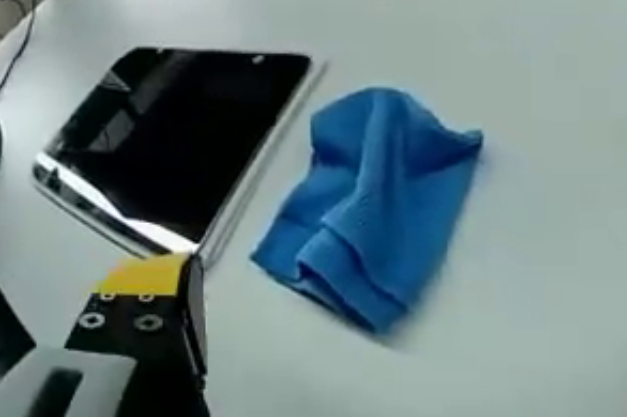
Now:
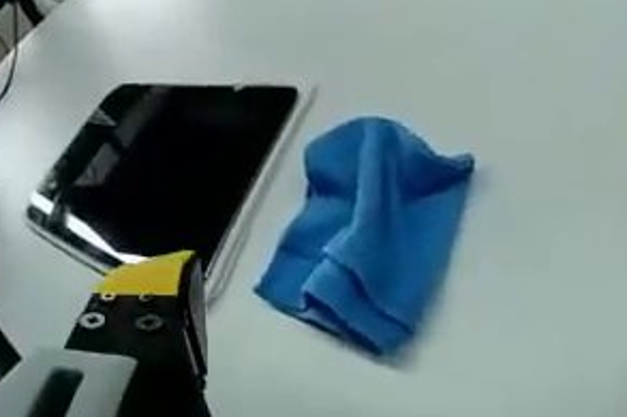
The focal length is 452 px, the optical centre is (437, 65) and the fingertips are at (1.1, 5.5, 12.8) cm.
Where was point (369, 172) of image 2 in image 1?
[374, 144]
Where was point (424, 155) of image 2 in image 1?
[434, 129]
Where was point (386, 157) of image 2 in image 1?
[393, 129]
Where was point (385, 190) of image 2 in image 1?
[389, 163]
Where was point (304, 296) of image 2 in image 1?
[299, 265]
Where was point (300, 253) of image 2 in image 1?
[299, 221]
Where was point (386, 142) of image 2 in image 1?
[394, 114]
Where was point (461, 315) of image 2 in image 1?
[460, 296]
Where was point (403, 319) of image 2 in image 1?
[400, 297]
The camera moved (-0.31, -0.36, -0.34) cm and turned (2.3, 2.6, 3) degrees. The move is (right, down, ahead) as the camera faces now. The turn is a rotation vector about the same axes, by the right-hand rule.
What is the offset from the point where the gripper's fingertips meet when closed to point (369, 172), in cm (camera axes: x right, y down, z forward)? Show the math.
Same point in image 1: (374, 144)
Lens distortion: too large to triangulate
Depth by eye ≈ 19.7 cm
Right of the camera ≈ -3.1 cm
Down from the camera ≈ 4.8 cm
From the fingertips = (right, down, depth) - fingertips = (-3.1, 4.8, 19.7) - (1.1, 5.5, 12.8) = (-4.2, -0.7, 6.9) cm
Between the fingers? no
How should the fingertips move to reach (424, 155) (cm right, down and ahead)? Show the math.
Same point in image 1: (434, 129)
Lens distortion: small
With the camera's turn undone = (434, 129) rotated by (-2.3, -2.6, -3) degrees = (417, 148)
Disparity in x = 417 - 424 = -7 px, too small to triangulate
Depth by eye ≈ 20.7 cm
Right of the camera = (x - centre x) * depth / focal length = (424 - 437) * 20.7 / 452 = -0.6 cm
Down from the camera = (y - centre y) * depth / focal length = (155 - 65) * 20.7 / 452 = 4.1 cm
From the fingertips = (right, down, depth) - fingertips = (-0.6, 4.1, 20.7) - (1.1, 5.5, 12.8) = (-1.7, -1.4, 7.9) cm
Between the fingers? no
